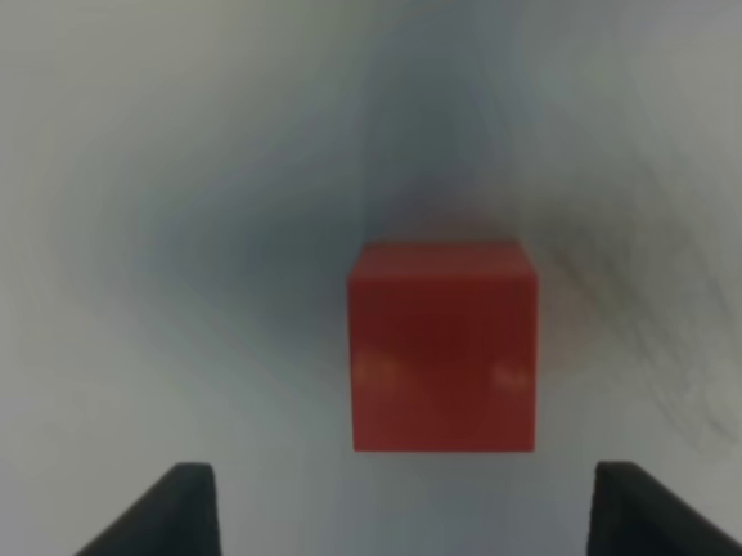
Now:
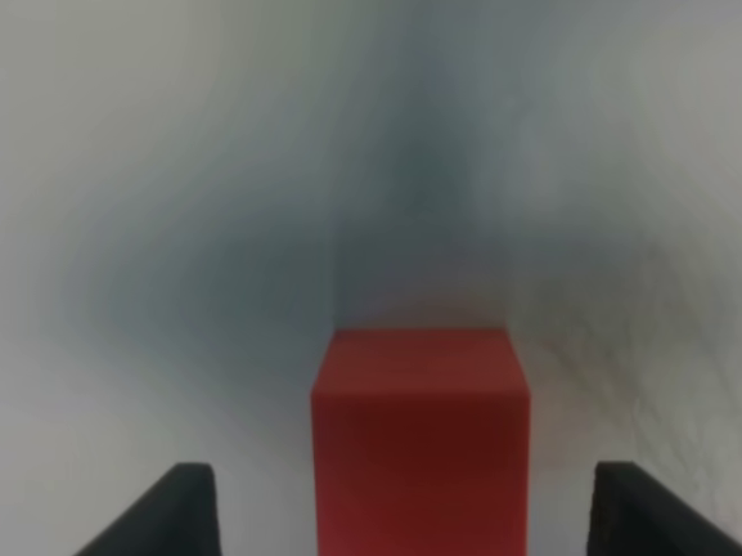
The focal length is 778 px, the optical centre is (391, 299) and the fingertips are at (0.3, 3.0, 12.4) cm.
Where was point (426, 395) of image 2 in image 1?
[447, 279]
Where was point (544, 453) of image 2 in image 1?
[552, 357]
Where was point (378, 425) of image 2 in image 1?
[406, 306]
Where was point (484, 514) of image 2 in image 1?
[497, 387]
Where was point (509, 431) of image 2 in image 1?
[519, 311]
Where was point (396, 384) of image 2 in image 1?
[421, 272]
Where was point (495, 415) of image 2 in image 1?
[507, 297]
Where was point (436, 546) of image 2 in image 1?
[455, 418]
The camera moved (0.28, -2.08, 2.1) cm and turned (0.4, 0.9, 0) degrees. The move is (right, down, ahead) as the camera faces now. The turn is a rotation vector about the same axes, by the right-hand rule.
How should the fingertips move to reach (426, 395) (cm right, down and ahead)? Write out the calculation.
Same point in image 1: (447, 279)
Lens distortion: small
With the camera's turn undone = (447, 279) rotated by (-0.4, -0.9, 0) degrees = (435, 284)
Disparity in y = 284 - 395 = -111 px
Pixels from centre = 284 - 299 = -15 px
Depth = (focal length × move down - pixels from centre × move ahead) / disparity = (778 × (-2.08) - (-15) × 2.1) / (-111) = (-1618.24 - (-31.5)) / (-111) = -1586.74 / (-111) = 14.3 cm
Right of the camera = (x - centre x) × depth / focal length = (426 - 391) × 14.3 / 778 = 0.6 cm
Down from the camera = (y - centre y) × depth / focal length = (395 - 299) × 14.3 / 778 = 1.8 cm
Offset = (right, down, depth) - fingertips = (0.6, 1.8, 14.3) - (0.3, 3.0, 12.4) = (0.3, -1.2, 1.9) cm
Between the fingers? no
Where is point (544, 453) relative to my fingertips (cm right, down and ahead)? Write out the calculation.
Same point in image 1: (552, 357)
Lens distortion: small
With the camera's turn undone = (552, 357) rotated by (-0.4, -0.9, 0) degrees = (539, 362)
Disparity in y = 362 - 453 = -91 px
Pixels from centre = 362 - 299 = 63 px
Depth = (focal length × move down - pixels from centre × move ahead) / disparity = (778 × (-2.08) - 63 × 2.1) / (-91) = (-1618.24 - 132.3) / (-91) = -1750.54 / (-91) = 19.2 cm
Right of the camera = (x - centre x) × depth / focal length = (544 - 391) × 19.2 / 778 = 3.8 cm
Down from the camera = (y - centre y) × depth / focal length = (453 - 299) × 19.2 / 778 = 3.8 cm
Offset = (right, down, depth) - fingertips = (3.8, 3.8, 19.2) - (0.3, 3.0, 12.4) = (3.5, 0.8, 6.8) cm
Between the fingers? no
